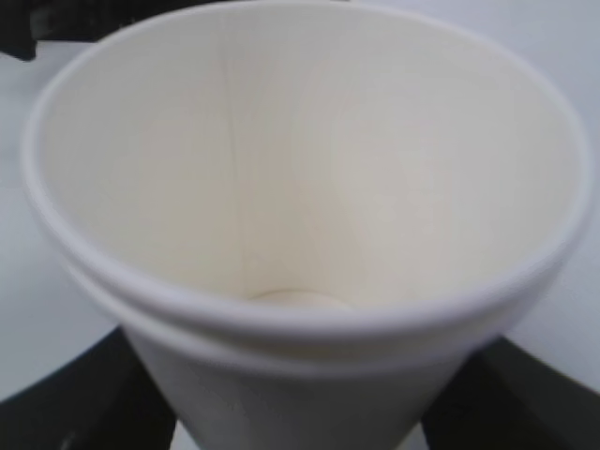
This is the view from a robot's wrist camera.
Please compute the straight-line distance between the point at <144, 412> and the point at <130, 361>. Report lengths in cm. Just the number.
1.0
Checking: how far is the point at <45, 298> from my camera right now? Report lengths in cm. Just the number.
17.5
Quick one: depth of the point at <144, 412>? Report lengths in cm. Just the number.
8.1
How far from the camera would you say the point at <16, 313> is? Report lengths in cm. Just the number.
17.0
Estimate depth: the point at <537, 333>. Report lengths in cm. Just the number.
14.9
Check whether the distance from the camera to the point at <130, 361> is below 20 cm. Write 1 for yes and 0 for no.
1
